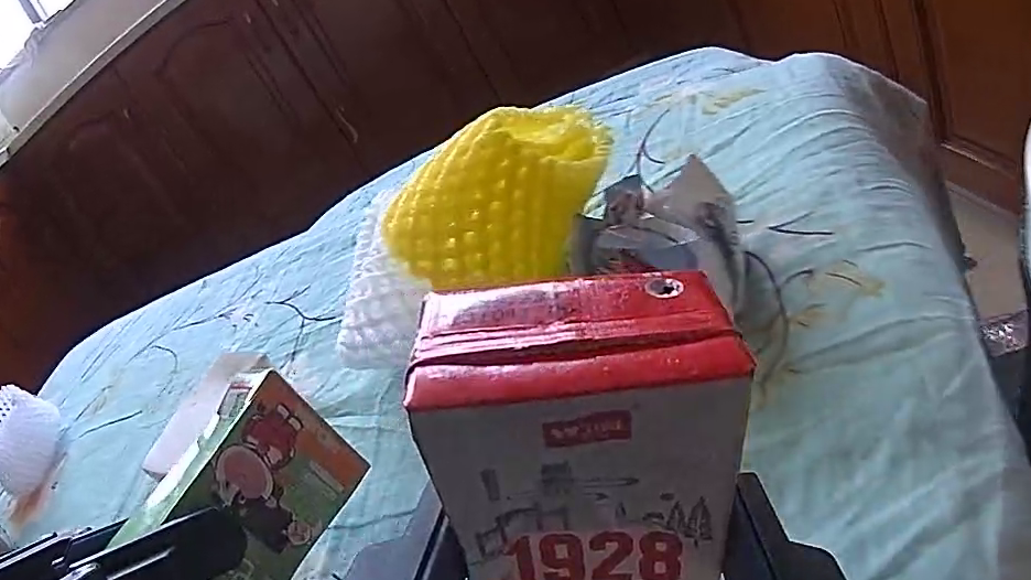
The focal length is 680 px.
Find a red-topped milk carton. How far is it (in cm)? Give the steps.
Pixel: (582, 471)
Endpoints: (437, 495), (741, 462)
Size in the image = sqrt((741 - 437)^2 + (495 - 462)^2) = 306 px
Actual size: about 4.6 cm
Depth = focal length * actual size / size in the image = 680 * 4.6 / 306 = 10.2 cm
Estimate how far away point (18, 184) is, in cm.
112.6
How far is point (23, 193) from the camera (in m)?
1.141
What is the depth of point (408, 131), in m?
1.508
